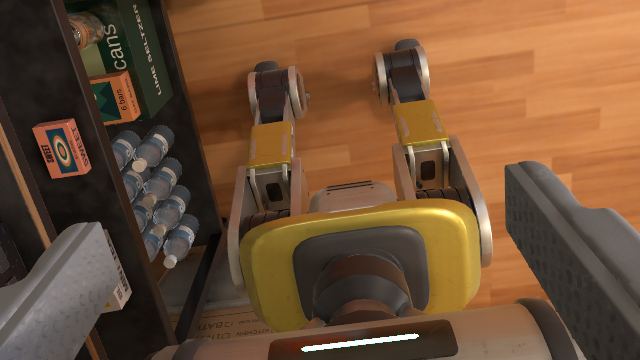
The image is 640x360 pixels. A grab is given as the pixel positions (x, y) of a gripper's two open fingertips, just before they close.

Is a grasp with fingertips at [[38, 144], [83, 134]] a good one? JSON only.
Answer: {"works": true}

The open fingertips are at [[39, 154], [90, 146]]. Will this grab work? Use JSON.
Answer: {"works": true}

